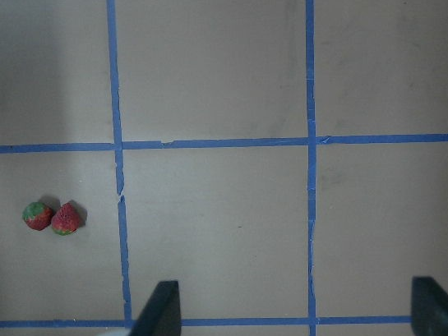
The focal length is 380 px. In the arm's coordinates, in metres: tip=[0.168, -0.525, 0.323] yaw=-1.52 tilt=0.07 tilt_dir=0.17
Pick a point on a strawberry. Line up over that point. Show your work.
Strawberry: pixel (37, 214)
Spot straight below the gripper: (278, 186)
Gap right in the picture ≈ -0.294 m
Gap up in the picture ≈ -0.025 m
Picture right, in the arm's axes = (cos(yaw), sin(yaw)) = (cos(-1.52), sin(-1.52)) = (0.051, -0.999)
Picture up, in the arm's axes = (-sin(yaw), cos(yaw)) = (0.999, 0.051)
Move = gap right × picture right + gap up × picture up = -0.294 × (0.051, -0.999) + (-0.025) × (0.999, 0.051) = (-0.040, 0.292) m
New position = tip + move = (0.168, -0.525) + (-0.040, 0.292) = (0.128, -0.233) m
Length of the move = √((-0.040)² + 0.292²) = 0.295 m
Already lined up (within 0.02 m)? 0.295 ≥ 0.02, so no
